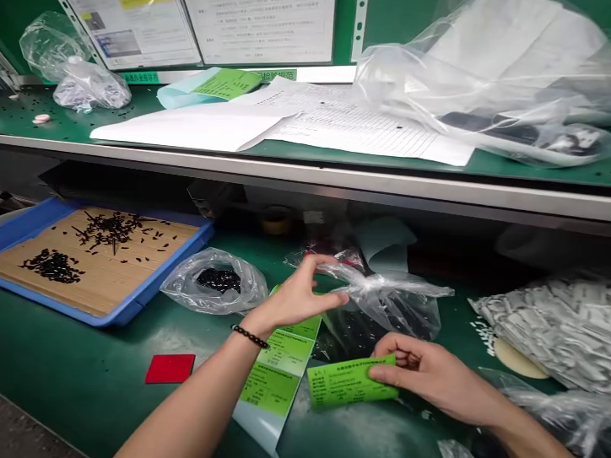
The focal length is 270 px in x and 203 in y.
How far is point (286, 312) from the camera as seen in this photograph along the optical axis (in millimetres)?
324

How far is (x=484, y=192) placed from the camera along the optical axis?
7.47 inches

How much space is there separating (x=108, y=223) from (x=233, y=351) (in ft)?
2.19

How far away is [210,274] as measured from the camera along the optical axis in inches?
22.20

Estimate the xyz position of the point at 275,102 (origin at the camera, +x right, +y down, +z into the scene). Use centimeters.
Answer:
(-4.1, -22.3, 35.2)

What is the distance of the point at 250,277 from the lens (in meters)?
0.48

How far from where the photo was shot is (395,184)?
20.1 centimetres

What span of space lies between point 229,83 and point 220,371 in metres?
0.49

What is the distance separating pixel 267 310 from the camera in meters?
0.33

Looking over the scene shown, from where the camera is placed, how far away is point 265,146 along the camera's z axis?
0.802 ft

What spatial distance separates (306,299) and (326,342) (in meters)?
0.17

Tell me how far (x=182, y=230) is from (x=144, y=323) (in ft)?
1.03

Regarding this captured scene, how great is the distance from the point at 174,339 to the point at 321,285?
301 mm

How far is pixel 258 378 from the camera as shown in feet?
1.34

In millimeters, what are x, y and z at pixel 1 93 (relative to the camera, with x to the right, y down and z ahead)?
(-723, -432, 551)

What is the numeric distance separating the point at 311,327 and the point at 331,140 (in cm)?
40.2

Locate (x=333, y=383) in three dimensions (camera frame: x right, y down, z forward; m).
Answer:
(0.029, 0.218, 0.293)

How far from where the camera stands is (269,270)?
0.57 m
